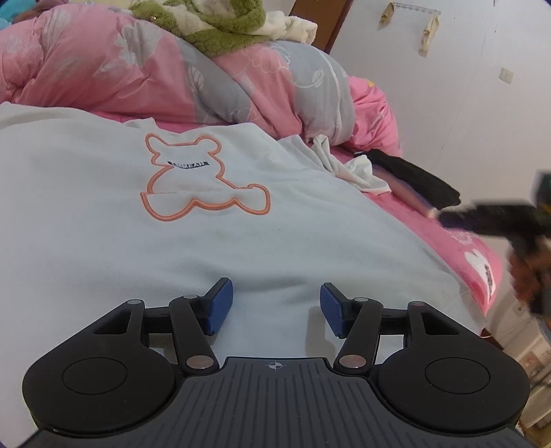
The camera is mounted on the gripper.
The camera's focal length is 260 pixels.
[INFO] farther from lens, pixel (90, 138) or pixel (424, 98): Pixel (424, 98).
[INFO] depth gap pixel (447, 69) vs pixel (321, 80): 21 inches.
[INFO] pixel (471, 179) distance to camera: 45 inches.
